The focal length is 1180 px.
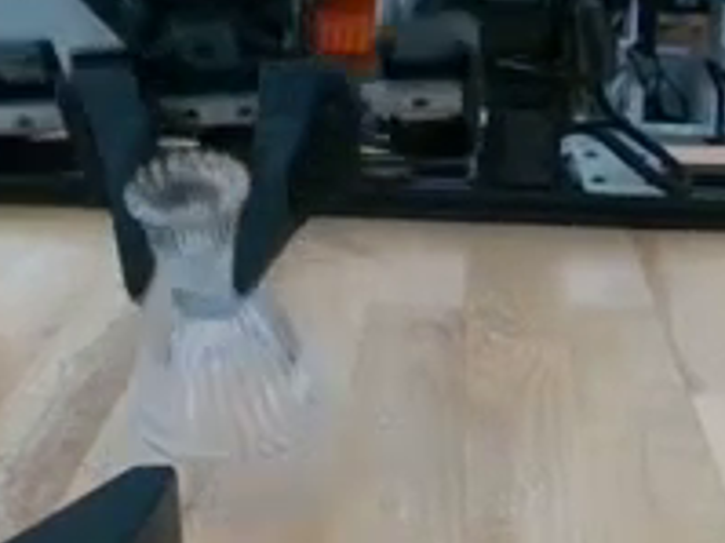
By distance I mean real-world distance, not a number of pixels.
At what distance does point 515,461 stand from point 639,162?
0.324 m

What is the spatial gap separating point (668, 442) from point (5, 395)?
269 mm

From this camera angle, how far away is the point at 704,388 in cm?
50.1

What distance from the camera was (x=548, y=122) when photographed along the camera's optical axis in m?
0.688

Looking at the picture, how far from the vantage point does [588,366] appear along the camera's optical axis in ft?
1.702

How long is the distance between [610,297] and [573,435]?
14.9 centimetres

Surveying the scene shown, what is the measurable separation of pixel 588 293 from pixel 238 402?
253 mm

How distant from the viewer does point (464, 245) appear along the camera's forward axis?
2.173 ft

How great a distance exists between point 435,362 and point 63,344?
0.168 m

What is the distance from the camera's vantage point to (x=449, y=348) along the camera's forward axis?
1.762ft

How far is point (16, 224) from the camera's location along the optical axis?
0.686 m

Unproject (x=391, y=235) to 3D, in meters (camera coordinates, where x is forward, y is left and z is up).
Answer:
(0.681, -0.017, 0.020)

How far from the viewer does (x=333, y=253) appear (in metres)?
0.647

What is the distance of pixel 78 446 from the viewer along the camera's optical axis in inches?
17.57

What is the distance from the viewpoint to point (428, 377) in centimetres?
50.9

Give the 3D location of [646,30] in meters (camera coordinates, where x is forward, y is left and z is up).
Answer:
(2.286, -0.545, 0.459)

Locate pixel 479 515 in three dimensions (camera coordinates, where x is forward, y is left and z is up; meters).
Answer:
(0.408, -0.041, -0.085)

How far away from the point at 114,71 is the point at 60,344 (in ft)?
0.579
